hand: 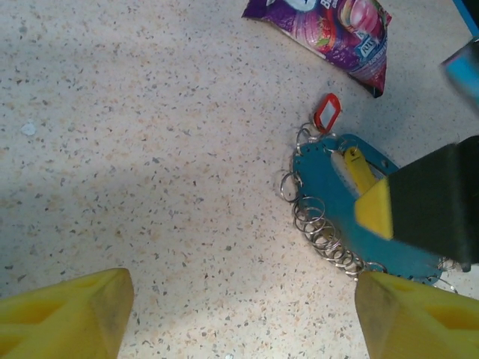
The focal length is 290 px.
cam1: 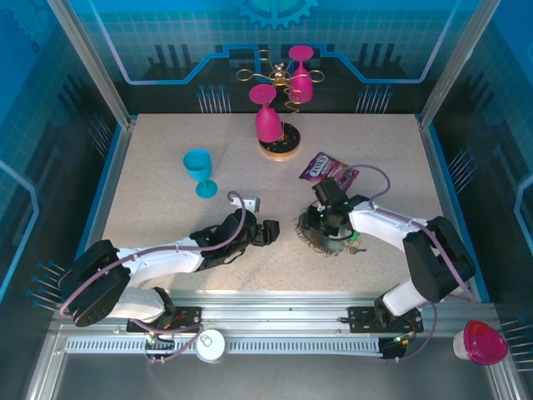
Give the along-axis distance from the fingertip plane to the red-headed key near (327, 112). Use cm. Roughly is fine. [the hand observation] Close to 20 cm.
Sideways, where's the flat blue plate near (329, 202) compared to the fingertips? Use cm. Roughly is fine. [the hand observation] Best guess: 7 cm right.
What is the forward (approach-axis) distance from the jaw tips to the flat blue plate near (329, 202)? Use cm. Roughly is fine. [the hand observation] 13 cm or so.
